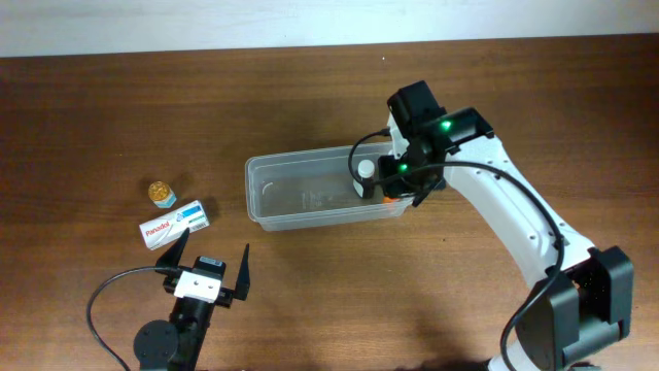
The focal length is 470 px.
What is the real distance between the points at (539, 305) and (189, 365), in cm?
47.1
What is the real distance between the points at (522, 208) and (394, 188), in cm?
26.1
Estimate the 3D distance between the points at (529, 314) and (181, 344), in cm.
42.1
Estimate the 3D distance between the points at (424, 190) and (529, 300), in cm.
30.2
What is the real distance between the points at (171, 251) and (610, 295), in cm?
57.0
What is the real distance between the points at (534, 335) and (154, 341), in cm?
44.7
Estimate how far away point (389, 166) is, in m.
0.735
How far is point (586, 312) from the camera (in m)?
0.470
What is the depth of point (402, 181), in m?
0.725
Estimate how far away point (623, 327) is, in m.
0.467
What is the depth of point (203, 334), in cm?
68.6
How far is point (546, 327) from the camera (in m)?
0.445
